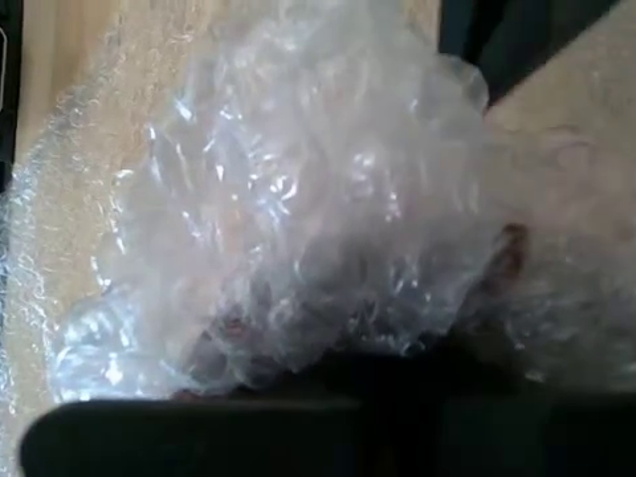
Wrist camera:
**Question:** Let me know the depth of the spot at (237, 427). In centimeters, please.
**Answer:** 3.4 cm

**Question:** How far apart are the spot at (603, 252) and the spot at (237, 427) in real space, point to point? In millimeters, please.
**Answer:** 122 mm

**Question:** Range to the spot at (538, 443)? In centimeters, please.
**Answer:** 3.6 cm

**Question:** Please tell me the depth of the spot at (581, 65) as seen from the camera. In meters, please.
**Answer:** 0.130 m

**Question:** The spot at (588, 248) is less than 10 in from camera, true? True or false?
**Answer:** true

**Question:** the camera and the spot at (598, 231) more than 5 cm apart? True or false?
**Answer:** true

